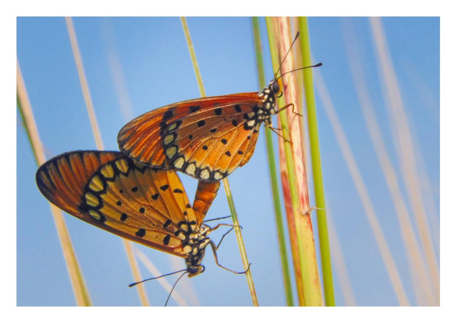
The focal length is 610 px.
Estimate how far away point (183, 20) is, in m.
0.129
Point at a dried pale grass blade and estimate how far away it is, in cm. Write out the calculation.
Location: (99, 147)
Edges: (67, 16), (144, 304)
Span in pixels = sqrt((144 - 67)**2 + (304 - 16)**2) = 298 px
Actual span ~ 6.2 cm
Depth = focal length * actual span / span in pixels = 610 * 6.2 / 298 = 12.7 cm
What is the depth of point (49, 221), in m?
0.127
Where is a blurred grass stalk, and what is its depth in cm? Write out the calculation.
Location: (224, 181)
Edges: (183, 16), (256, 304)
Span in pixels = sqrt((256 - 183)**2 + (304 - 16)**2) = 297 px
Actual span ~ 6.0 cm
Depth = focal length * actual span / span in pixels = 610 * 6.0 / 297 = 12.3 cm
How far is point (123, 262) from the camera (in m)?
0.127
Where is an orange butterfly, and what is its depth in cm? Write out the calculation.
Location: (131, 202)
Edges: (41, 165), (237, 273)
Span in pixels = sqrt((237 - 41)**2 + (273 - 165)**2) = 224 px
Actual span ~ 4.4 cm
Depth = focal length * actual span / span in pixels = 610 * 4.4 / 224 = 12.0 cm
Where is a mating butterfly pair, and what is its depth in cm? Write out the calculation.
Location: (152, 178)
Edges: (72, 214), (319, 63)
Span in pixels = sqrt((319 - 72)**2 + (214 - 63)**2) = 289 px
Actual span ~ 5.7 cm
Depth = focal length * actual span / span in pixels = 610 * 5.7 / 289 = 12.0 cm
